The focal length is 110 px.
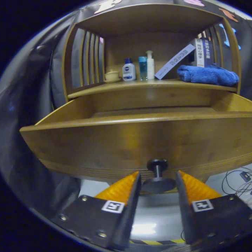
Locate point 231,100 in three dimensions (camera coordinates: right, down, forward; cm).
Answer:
(30.4, -9.9, 22.6)

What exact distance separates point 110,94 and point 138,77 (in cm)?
25.4

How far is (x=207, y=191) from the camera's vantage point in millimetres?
67

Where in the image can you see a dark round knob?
[159, 183]

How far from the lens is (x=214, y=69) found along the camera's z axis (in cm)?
21.3

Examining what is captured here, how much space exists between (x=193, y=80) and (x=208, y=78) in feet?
0.15

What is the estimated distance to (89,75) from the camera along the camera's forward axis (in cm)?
46.2

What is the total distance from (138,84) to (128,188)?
0.924 ft

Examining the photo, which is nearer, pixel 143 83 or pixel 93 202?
pixel 93 202

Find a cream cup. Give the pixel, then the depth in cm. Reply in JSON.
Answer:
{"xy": [112, 75], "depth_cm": 53.9}

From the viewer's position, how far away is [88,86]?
47.5 centimetres

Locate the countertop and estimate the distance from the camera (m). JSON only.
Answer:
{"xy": [150, 83], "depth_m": 0.278}

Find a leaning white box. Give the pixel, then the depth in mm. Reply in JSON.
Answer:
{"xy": [175, 61], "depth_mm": 377}

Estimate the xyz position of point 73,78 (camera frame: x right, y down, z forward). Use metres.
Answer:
(-0.388, -0.362, 0.669)

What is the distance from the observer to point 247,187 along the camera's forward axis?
26.1 cm

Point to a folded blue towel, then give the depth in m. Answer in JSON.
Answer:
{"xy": [208, 75], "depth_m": 0.222}

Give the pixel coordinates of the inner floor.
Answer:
(153,111)

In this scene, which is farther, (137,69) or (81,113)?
(137,69)

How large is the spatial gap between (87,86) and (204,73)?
1.470 feet

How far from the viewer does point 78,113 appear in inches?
14.77

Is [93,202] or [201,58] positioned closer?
[93,202]

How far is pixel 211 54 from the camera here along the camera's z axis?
29.4 cm

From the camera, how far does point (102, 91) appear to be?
318 millimetres
